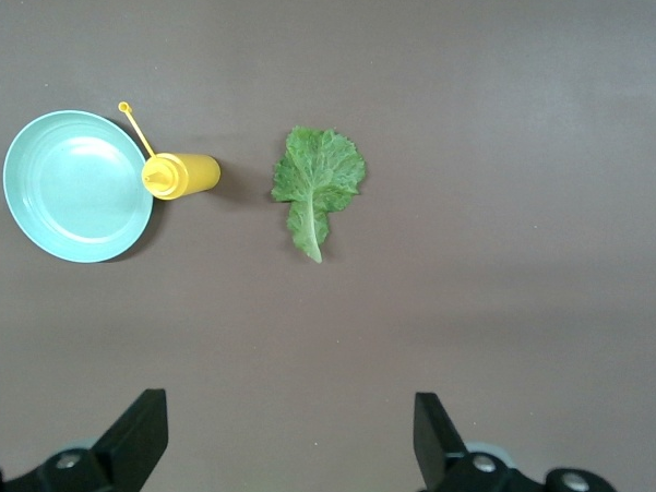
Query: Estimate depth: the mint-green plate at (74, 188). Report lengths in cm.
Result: 56.6 cm
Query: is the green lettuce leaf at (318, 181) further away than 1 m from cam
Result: No
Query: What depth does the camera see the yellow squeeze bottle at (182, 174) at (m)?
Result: 0.428 m
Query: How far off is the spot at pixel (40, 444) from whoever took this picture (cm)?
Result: 64.5 cm
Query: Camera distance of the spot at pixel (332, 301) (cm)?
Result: 59.7 cm
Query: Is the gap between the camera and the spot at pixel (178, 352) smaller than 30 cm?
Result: No
